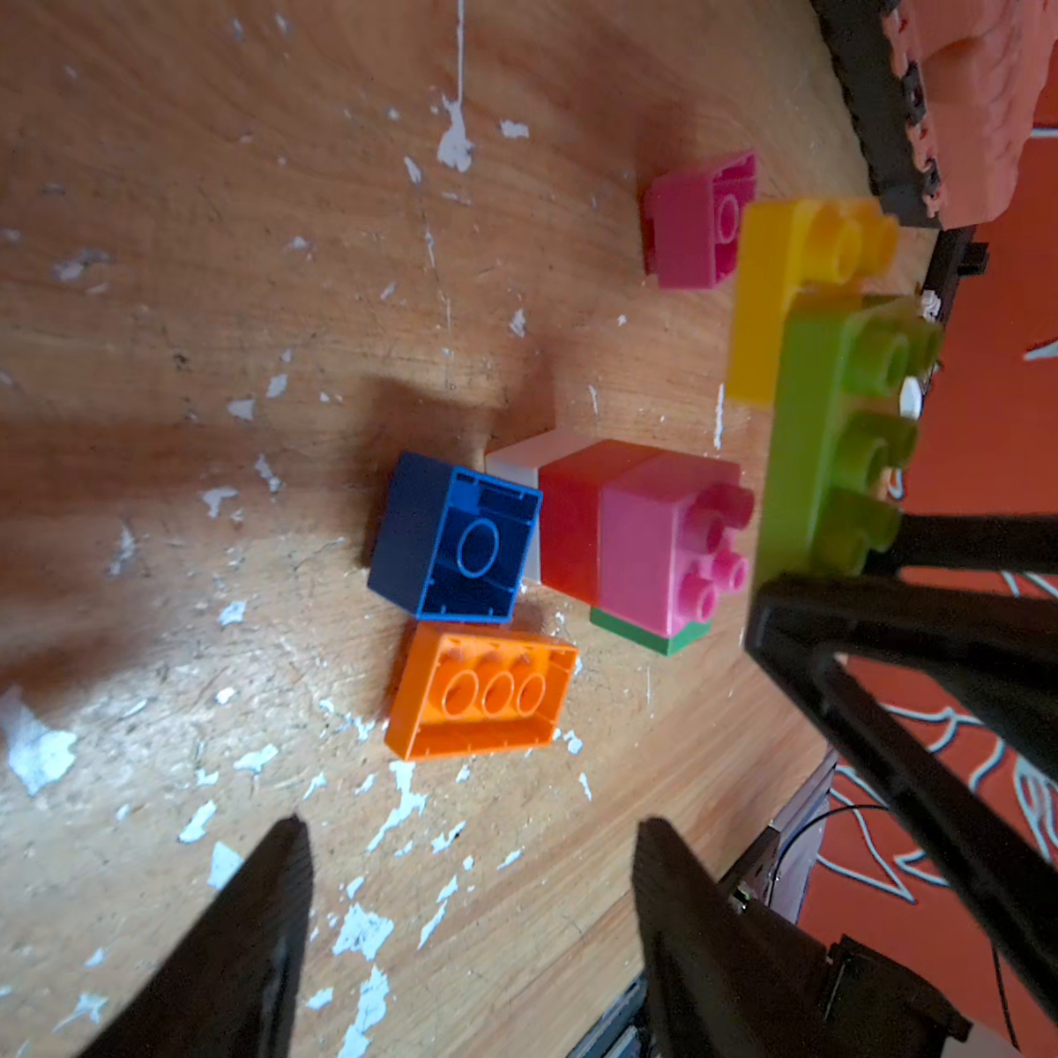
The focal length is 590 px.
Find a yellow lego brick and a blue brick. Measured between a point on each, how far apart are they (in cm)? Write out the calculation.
Yellow lego brick: pixel (815, 244), depth ≈ 11.0 cm
Blue brick: pixel (456, 526), depth ≈ 13.3 cm
Offset in the image plane ≈ 8.3 cm
Depth offset = 13.3 − 11.0 = 2.3 cm
Total distance = √(offset in the image plane² + depth offset²) = √(8.3² + 2.3²) = 8.6 cm
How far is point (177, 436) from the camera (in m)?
0.107
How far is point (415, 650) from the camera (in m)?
0.151
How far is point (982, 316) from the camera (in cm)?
54.2
